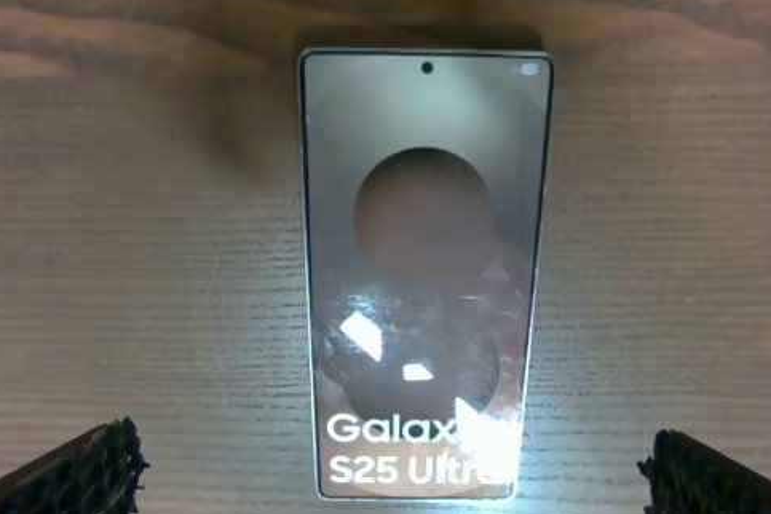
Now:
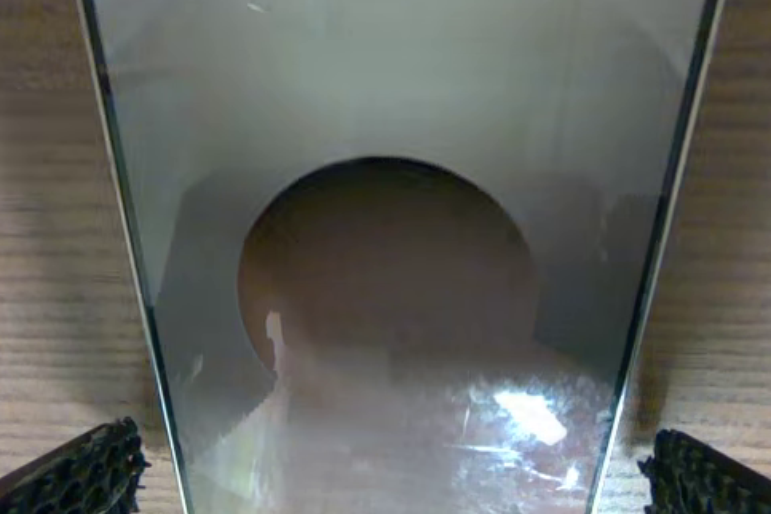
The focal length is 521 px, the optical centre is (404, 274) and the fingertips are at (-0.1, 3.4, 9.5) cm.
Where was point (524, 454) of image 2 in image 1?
[493, 300]
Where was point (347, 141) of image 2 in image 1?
[407, 140]
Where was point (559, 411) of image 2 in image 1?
[508, 272]
